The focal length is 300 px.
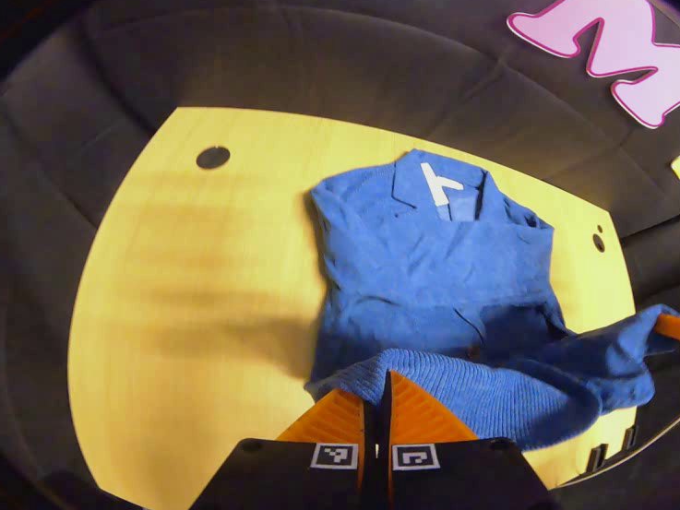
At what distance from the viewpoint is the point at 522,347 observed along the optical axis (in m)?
0.36

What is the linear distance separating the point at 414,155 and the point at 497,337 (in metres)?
0.36

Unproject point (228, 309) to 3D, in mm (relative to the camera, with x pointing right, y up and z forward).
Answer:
(-144, -76, 351)

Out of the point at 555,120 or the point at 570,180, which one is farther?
the point at 570,180

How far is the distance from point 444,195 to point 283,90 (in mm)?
341

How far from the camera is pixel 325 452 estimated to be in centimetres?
6.9

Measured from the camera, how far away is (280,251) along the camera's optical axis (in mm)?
393

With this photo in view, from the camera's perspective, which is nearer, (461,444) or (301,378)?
(461,444)

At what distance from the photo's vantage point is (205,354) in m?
0.32

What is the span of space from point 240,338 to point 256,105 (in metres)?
0.45

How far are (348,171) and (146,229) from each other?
13.19 inches

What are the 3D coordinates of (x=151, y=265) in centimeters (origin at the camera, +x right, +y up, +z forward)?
(-28.0, -1.1, 37.2)

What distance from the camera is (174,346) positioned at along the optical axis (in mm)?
322

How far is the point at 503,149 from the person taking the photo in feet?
1.56

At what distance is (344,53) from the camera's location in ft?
1.09

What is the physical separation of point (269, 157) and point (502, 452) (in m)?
0.50

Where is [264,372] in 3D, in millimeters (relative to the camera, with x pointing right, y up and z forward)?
(-96, -159, 326)

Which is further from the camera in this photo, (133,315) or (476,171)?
(476,171)

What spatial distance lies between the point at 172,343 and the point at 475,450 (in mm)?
374

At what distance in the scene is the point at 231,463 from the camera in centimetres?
6.0

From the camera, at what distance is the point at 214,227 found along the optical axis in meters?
0.40
